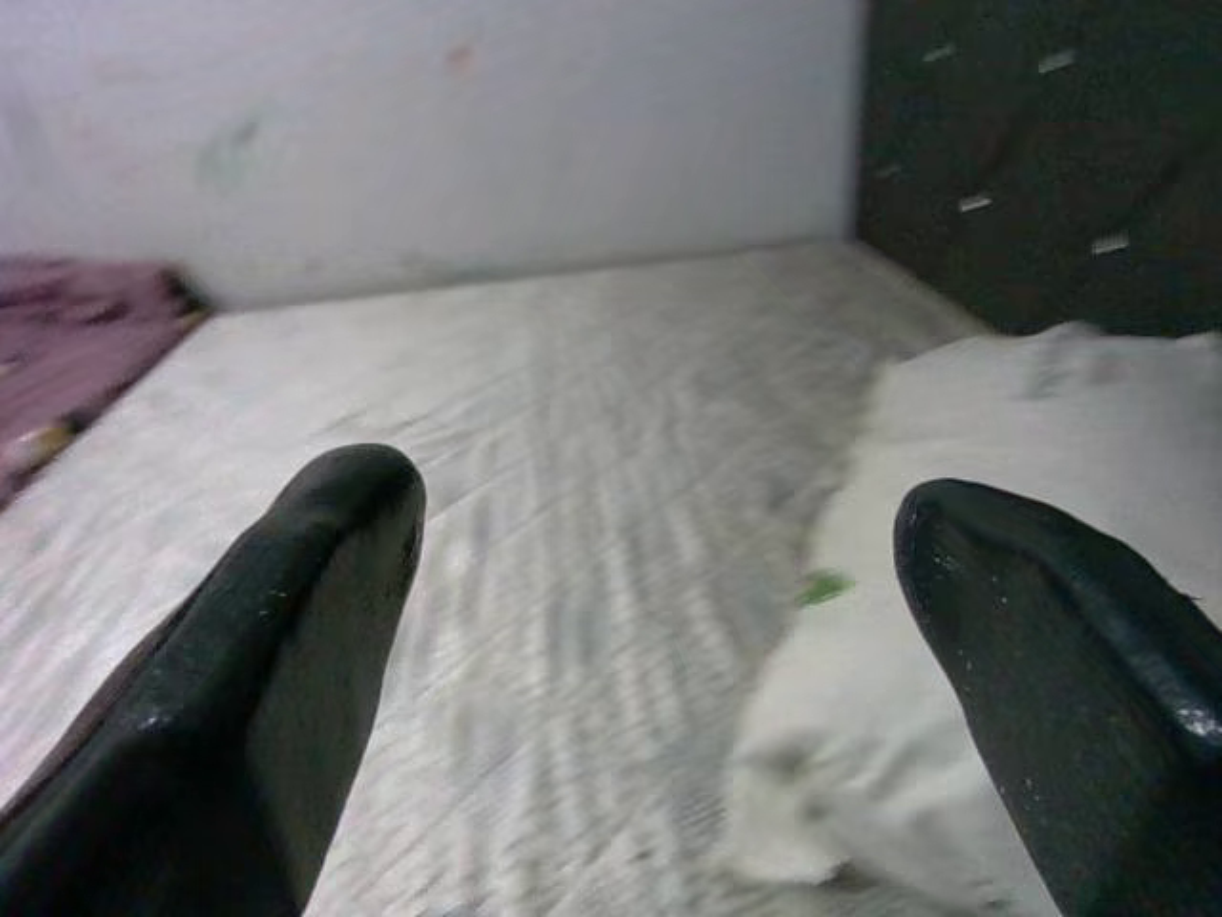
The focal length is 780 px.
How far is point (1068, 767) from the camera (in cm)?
7.1
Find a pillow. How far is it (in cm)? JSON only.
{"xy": [854, 765], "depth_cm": 42.6}
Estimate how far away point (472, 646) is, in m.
0.647
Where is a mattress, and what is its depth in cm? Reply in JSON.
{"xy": [631, 434], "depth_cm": 92.2}
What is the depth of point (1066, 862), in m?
0.073
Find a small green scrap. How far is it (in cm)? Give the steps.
Location: (825, 583)
Opposite edges: (800, 597), (844, 575)
Apparent span = sqrt((844 - 800)**2 + (597 - 575)**2) = 49 px
True span ~ 3.4 cm
Depth = focal length * true span / apparent span = 780 * 3.4 / 49 = 54.1 cm
